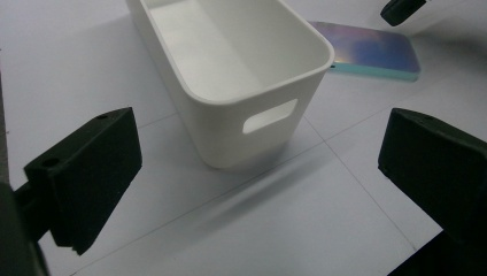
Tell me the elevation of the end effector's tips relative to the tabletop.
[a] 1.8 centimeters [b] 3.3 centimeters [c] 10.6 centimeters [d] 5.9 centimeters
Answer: c
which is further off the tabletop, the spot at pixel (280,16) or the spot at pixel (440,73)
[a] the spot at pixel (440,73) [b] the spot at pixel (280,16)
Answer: b
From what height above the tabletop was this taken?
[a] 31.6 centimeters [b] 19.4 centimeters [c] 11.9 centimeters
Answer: b
